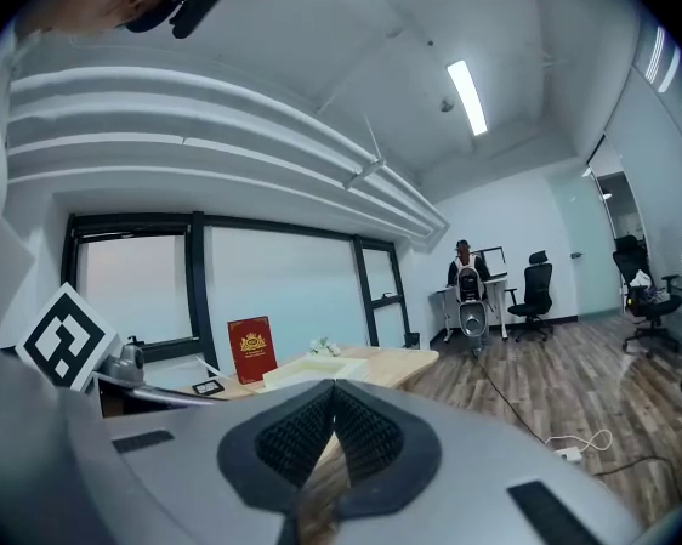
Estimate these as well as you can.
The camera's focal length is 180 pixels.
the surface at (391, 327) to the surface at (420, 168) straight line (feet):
10.2
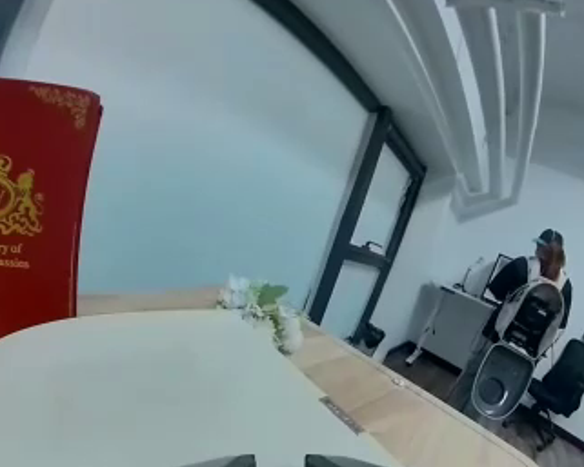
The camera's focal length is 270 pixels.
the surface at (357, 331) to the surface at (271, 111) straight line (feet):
6.0
